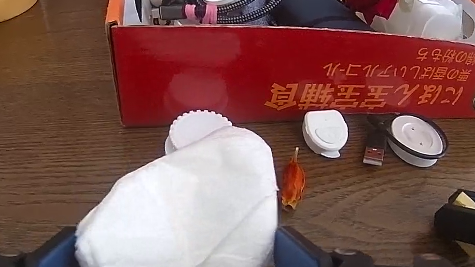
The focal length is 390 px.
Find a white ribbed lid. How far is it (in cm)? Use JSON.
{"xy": [195, 124], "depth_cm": 21.3}
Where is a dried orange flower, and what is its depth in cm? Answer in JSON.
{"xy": [294, 186], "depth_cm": 19.4}
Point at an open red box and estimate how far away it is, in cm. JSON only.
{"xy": [286, 82], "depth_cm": 21.5}
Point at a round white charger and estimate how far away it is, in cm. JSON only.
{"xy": [416, 139], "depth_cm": 21.9}
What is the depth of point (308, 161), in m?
0.219
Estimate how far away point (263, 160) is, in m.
0.162
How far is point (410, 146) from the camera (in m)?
0.215
